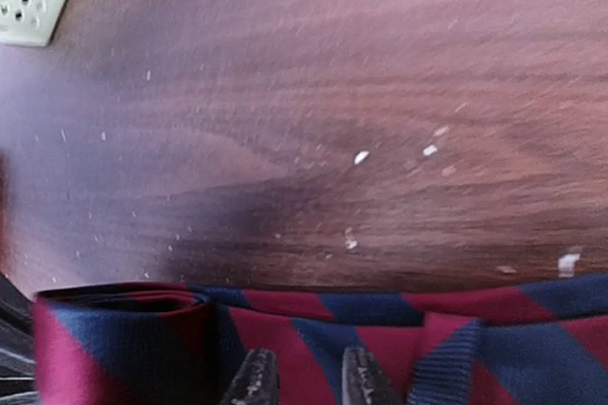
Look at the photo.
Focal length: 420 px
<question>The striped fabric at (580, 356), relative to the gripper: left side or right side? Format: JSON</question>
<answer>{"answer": "right"}</answer>
